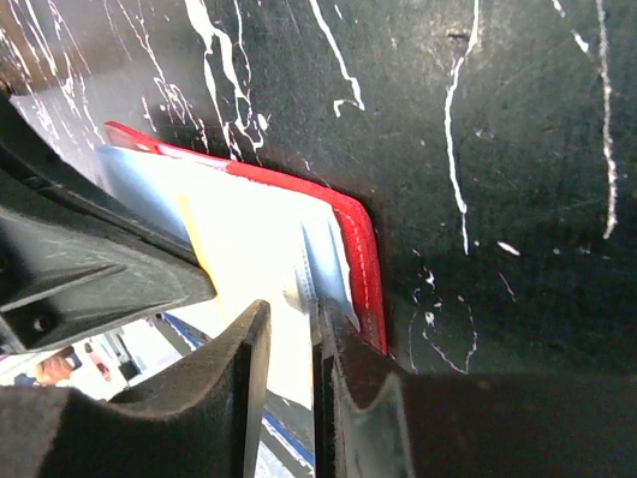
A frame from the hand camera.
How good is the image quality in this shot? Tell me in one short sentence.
The picture is somewhat soft and grainy, with very bright, washed-out areas at the lower left.
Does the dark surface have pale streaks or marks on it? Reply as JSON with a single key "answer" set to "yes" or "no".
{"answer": "yes"}
In this picture, how far from the camera is the spot at pixel <569, 159> (millimetres)?
75
how far away is the spot at pixel <357, 251> from the spot at pixel <534, 154>
Report lengths in millimetres.
56
distance from camera to the spot at pixel <357, 251> (millimetres)?
126
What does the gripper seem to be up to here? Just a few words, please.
Gripping or handling a flat item
please estimate depth for the spot at pixel <106, 30>
Report lengths in millimetres.
198
